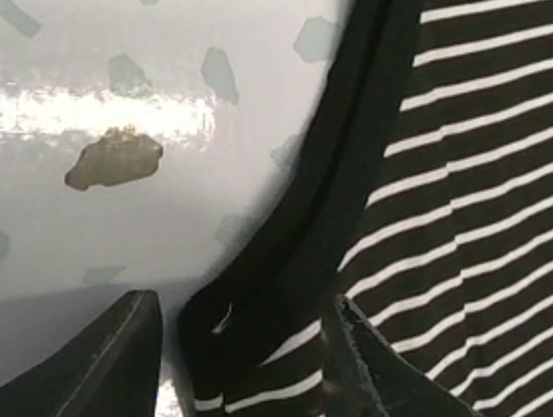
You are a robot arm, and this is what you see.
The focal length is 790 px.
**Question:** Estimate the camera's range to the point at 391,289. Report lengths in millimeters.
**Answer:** about 188 mm

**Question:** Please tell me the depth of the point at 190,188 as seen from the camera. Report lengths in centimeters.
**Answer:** about 15.7 cm

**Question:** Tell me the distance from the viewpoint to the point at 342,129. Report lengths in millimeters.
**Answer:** about 172 mm

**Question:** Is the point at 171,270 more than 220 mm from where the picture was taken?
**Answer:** no

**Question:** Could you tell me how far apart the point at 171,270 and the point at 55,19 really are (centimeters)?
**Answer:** about 5.3 cm

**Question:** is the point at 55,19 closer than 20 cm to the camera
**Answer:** yes

